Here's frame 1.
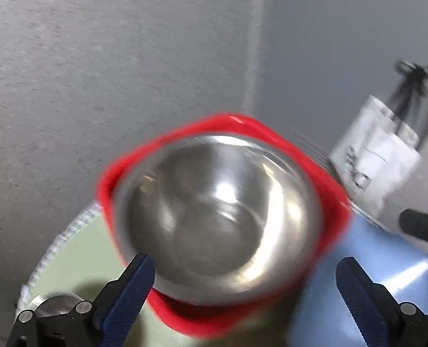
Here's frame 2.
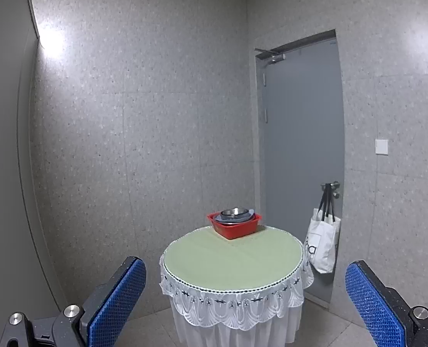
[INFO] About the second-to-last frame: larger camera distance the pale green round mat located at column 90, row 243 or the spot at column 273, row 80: the spot at column 273, row 80
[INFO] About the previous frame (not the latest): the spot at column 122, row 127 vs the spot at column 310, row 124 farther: the spot at column 310, row 124
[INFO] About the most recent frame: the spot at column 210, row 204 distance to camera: 81.1 inches
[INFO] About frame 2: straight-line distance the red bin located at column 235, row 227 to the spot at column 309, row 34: 60.7 inches
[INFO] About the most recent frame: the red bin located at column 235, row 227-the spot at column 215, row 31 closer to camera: the red bin located at column 235, row 227
